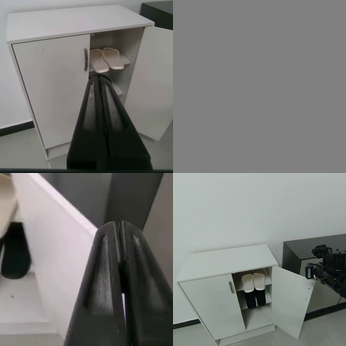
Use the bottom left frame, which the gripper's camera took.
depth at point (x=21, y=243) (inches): 31.1
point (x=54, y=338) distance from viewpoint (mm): 1110
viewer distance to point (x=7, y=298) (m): 0.978
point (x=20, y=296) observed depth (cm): 98.1
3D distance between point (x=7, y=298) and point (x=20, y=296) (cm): 4.6
